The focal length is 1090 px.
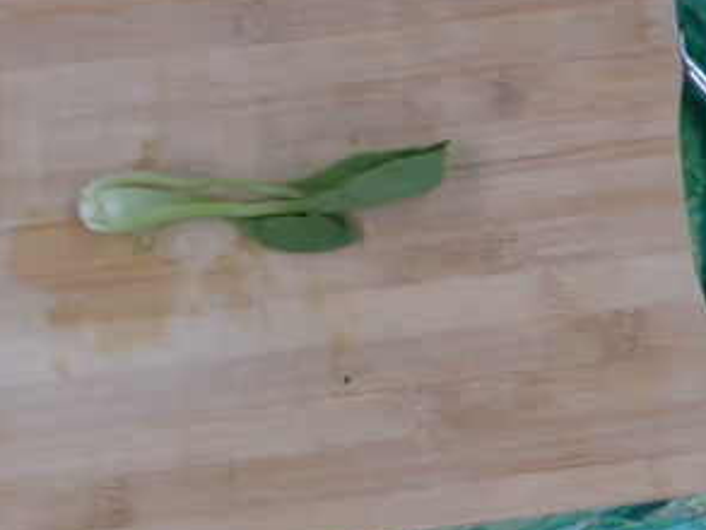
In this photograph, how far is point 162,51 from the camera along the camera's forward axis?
0.431 meters

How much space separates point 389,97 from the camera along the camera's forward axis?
0.425 metres

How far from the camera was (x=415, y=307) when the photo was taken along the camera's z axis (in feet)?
1.390

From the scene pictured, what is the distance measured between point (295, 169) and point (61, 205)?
90mm

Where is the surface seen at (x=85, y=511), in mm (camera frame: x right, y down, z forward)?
(-103, 96, 431)

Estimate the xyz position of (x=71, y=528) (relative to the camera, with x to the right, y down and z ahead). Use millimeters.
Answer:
(-109, 102, 431)

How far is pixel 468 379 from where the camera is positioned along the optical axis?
42.2 cm

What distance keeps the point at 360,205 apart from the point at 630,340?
0.118 m

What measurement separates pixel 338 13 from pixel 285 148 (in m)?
0.056

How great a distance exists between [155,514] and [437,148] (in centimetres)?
17.9

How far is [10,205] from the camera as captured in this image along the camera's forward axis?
1.421 feet

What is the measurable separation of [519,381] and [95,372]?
164mm

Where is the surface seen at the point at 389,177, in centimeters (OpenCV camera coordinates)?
(1.3, -3.3, 40.5)

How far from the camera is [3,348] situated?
0.433 meters

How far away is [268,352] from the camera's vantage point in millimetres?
427

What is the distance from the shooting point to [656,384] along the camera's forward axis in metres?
0.417

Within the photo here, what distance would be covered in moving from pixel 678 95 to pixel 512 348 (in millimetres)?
119

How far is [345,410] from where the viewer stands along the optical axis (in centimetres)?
42.5
